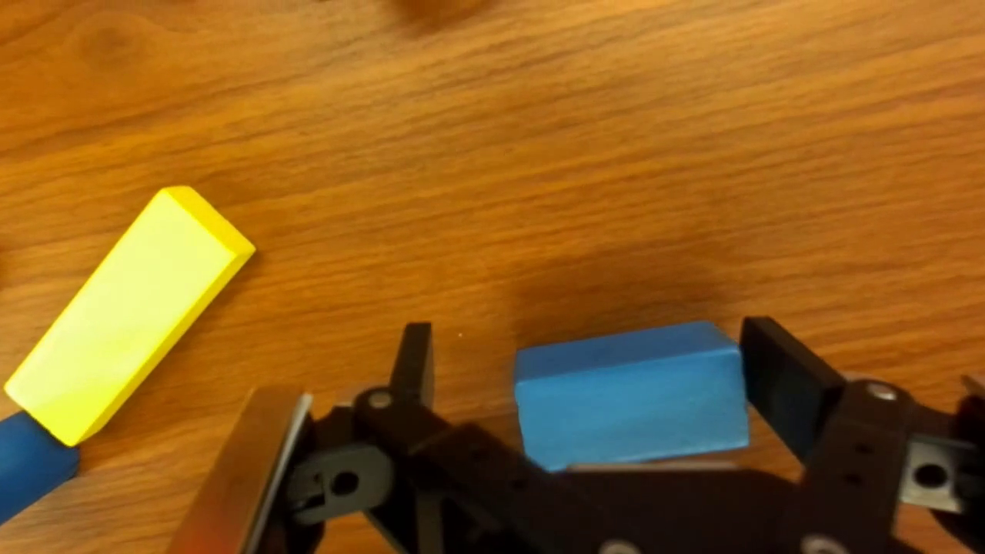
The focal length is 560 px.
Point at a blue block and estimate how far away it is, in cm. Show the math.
Position in the image: (631, 397)
Edge pixels: (519, 414), (743, 381)
Size in the image = sqrt((743 - 519)^2 + (414 - 381)^2) = 226 px
Real size ≈ 5.8 cm
Distance from the camera = focal length * real size / size in the image = 560 * 5.8 / 226 = 14.4 cm
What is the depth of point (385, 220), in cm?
17.9
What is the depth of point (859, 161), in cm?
16.3
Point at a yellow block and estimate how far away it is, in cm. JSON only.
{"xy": [179, 255], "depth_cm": 16.9}
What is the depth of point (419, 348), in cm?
13.7
